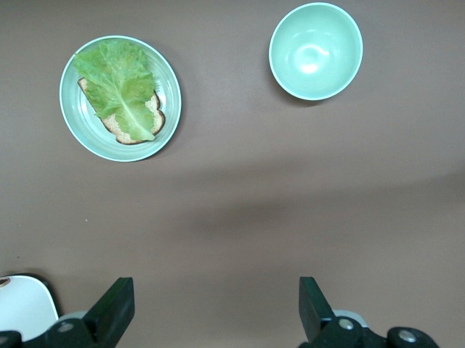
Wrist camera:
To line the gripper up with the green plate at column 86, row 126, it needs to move 10 in to the left.
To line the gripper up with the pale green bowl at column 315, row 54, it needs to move 5 in to the right.
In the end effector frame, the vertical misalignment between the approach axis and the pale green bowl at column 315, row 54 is 9 in up.
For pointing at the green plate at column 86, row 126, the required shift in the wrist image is up.
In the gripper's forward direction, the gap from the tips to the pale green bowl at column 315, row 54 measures 12 in.
